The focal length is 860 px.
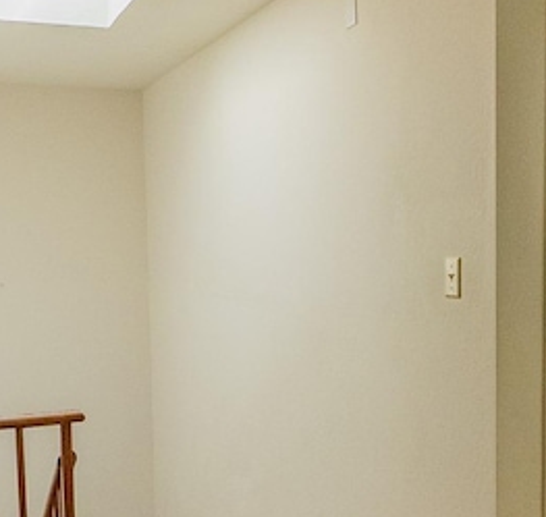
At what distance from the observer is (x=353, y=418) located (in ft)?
9.15

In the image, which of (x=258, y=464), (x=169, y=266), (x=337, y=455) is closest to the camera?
(x=337, y=455)

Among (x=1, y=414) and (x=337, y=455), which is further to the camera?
(x=1, y=414)

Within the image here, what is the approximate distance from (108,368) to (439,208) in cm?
313

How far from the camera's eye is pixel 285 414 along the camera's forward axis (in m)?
3.32

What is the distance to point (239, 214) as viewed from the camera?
12.2 ft

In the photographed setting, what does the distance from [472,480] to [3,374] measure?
3.27 metres

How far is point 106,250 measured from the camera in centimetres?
501

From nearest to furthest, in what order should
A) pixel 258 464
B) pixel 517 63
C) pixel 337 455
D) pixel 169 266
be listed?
pixel 517 63
pixel 337 455
pixel 258 464
pixel 169 266

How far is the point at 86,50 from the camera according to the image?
406cm

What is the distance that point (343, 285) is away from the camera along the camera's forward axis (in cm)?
285

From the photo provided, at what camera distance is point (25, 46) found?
13.0 feet

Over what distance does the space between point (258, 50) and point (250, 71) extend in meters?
0.11

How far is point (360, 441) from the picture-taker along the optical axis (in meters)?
2.75

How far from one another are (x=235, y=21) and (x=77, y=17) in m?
0.65

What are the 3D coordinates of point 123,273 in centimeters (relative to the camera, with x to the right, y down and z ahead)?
(-88, 9, 505)

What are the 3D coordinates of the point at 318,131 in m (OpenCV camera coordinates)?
(0.15, -0.43, 2.98)

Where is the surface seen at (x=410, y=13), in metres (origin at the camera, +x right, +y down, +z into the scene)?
(0.38, -0.67, 2.45)

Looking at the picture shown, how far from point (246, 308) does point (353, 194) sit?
1.08 metres

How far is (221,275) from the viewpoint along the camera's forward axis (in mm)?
3965

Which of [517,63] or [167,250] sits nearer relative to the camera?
[517,63]

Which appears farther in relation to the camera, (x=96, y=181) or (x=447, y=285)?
(x=96, y=181)

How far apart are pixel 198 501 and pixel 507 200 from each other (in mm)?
2794
